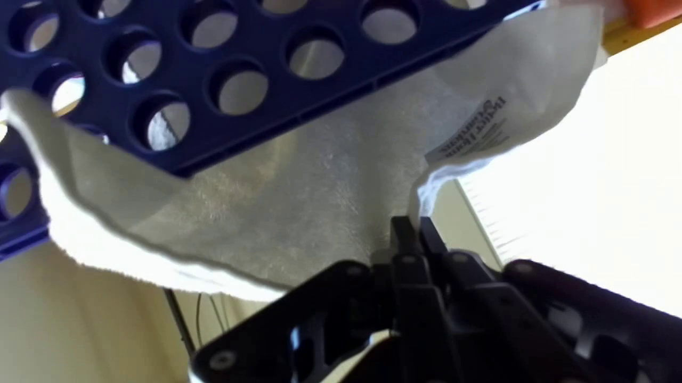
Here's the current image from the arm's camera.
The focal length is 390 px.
From where the picture was taken, pixel 329,276 is about 117 millimetres away.
Of pixel 622,260 and pixel 522,342, nearest the camera position is pixel 522,342.
Pixel 577,191 has a depth from the camera of 1052 millimetres.
In this image, the depth of pixel 621,92 is roughly 991 millimetres.
Pixel 657,278 appears at a camera distance of 1042 millimetres.
The actual distance between pixel 577,191 and pixel 522,342 is close to 1136 millimetres.
The camera is separated from pixel 594,264 by 1064 millimetres.
